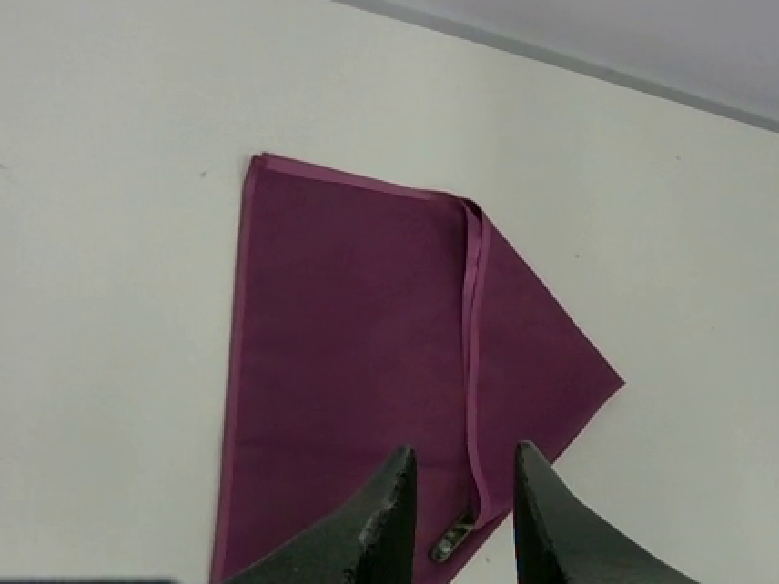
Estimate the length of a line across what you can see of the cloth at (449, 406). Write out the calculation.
True size ≈ 28.5 cm
Opposite edges: (230, 366), (579, 430)
Size in pixels = √((579 − 230)² + (430 − 366)²) = 355 px
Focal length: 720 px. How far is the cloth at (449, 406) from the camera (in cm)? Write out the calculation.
Depth = focal length × true size ÷ size in pixels = 720 × 28.5 ÷ 355 = 57.8 cm
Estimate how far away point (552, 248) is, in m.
0.659
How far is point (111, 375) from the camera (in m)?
0.466
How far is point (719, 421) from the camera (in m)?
0.679
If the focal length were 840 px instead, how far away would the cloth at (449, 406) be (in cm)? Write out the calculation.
Depth = focal length × true size ÷ size in pixels = 840 × 28.5 ÷ 355 = 67.4 cm
